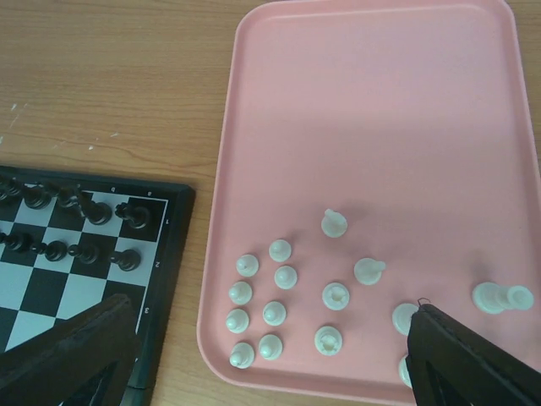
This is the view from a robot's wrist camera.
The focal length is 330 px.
the pink rounded rectangular plastic tray located at (x=380, y=111) approach-axis distance ahead of gripper	7.7 in
the flat square black-and-white checked chessboard located at (x=85, y=292) approach-axis distance ahead of gripper	4.4 in
required lateral move for the flat square black-and-white checked chessboard located at (x=85, y=292)	left
TCP correction for the pink rounded rectangular plastic tray located at (x=380, y=111)	right 3.2 in, up 0.9 in
